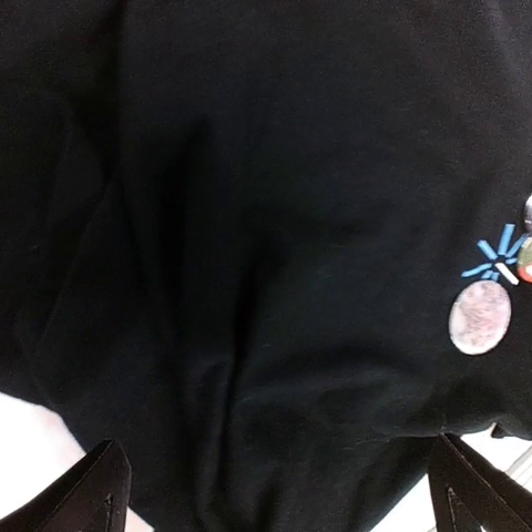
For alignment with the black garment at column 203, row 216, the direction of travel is left.
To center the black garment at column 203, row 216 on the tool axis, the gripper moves 2.3 cm left and 4.7 cm up.
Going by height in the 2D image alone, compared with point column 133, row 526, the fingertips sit higher.
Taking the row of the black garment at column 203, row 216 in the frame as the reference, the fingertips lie below it.
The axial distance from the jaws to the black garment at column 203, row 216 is 6.1 cm.
